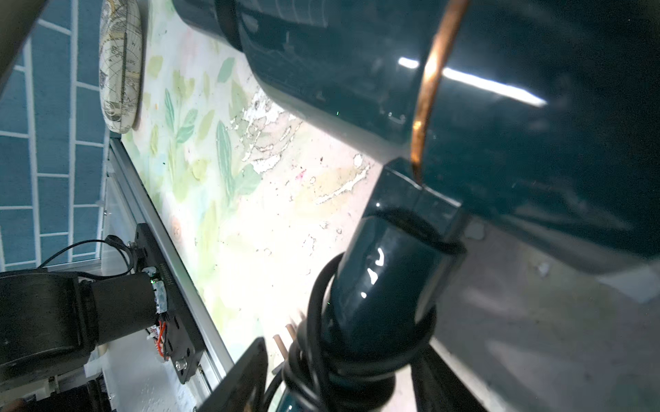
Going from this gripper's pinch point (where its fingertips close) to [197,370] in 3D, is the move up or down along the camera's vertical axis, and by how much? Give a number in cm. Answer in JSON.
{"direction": "down", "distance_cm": 11.3}

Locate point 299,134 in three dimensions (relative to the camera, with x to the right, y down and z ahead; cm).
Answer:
(-2.1, -4.6, 14.7)

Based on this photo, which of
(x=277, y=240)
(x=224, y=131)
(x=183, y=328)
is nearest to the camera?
(x=277, y=240)

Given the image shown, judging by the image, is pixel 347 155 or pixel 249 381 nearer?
pixel 249 381

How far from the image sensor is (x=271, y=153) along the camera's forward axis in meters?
0.164

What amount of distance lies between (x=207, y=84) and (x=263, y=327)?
0.671ft

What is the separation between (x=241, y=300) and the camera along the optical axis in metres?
0.199

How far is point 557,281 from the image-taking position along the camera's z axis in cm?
8.0

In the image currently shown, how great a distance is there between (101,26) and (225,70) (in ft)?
0.742

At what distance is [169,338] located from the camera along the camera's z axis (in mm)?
277

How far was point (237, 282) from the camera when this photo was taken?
20.1cm

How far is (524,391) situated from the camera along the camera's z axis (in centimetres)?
8.7

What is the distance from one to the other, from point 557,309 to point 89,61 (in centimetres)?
57.4

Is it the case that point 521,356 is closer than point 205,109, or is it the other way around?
point 521,356

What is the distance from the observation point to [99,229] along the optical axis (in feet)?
1.615

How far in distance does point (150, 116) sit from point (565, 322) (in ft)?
1.354

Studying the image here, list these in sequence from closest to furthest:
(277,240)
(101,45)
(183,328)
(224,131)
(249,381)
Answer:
(249,381), (277,240), (224,131), (183,328), (101,45)

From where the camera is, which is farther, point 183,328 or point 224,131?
point 183,328

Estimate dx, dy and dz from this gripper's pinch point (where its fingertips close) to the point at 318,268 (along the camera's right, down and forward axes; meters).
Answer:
(-0.010, -0.019, 0.049)

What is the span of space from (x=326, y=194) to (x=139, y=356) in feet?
1.565

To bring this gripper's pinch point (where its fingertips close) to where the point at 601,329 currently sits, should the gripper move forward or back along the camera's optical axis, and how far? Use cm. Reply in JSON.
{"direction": "back", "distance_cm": 2.1}

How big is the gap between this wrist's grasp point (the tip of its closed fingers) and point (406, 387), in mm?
50

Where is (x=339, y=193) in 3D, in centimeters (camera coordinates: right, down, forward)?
(0.4, -1.0, 13.2)

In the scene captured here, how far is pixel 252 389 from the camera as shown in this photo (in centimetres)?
8.5

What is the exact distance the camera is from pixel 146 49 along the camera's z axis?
291mm

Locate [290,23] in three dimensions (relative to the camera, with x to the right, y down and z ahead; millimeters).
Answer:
(-12, -49, 64)

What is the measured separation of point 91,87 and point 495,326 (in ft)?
1.883
